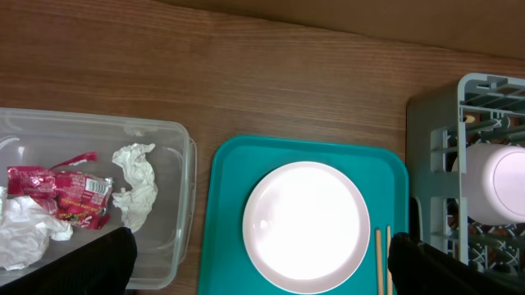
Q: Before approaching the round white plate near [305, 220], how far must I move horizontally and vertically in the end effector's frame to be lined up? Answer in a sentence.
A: The sideways and vertical offset from the gripper's axis to the round white plate near [305, 220] is 2.5 inches right and 7.9 inches down.
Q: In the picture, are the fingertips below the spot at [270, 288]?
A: No.
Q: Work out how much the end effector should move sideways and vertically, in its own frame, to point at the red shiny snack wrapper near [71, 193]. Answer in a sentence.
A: The alignment correction needed for the red shiny snack wrapper near [71, 193] in the gripper frame is 10.4 inches left and 5.7 inches down.
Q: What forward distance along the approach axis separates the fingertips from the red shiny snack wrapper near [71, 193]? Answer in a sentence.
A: Measured along the approach axis, the fingertips are short of the red shiny snack wrapper near [71, 193] by 8.9 inches.
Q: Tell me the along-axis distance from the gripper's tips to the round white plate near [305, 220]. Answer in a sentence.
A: Along the tool axis, the round white plate sits beyond the tool tip by 9.5 inches.
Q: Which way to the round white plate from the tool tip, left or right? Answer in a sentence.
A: To reach the round white plate, the hand has to go right.
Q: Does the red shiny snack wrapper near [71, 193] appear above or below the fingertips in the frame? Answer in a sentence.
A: The red shiny snack wrapper near [71, 193] appears above the fingertips in the frame.
